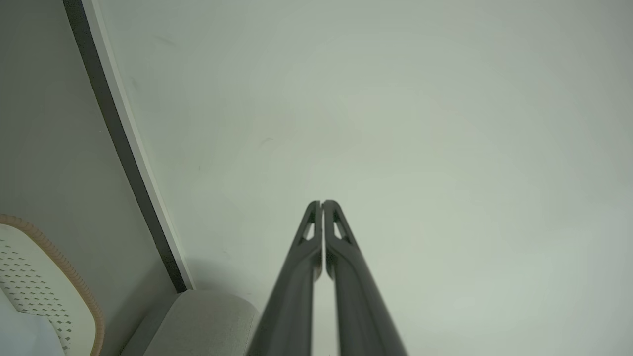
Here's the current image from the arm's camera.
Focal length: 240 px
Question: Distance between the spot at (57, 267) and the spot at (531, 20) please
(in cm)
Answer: Measured in 3D, the distance from the spot at (57, 267) to the spot at (531, 20) is 90 cm.

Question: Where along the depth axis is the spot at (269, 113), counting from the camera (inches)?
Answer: The spot at (269, 113) lies at roughly 21 in from the camera.

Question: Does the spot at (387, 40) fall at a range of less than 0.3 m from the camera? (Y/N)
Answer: N.

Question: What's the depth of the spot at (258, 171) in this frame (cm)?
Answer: Along the camera's viewing axis, the spot at (258, 171) is 61 cm out.

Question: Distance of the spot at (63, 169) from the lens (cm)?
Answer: Seen from the camera, the spot at (63, 169) lies at a depth of 46 cm.

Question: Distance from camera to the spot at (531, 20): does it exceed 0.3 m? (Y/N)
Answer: Y.

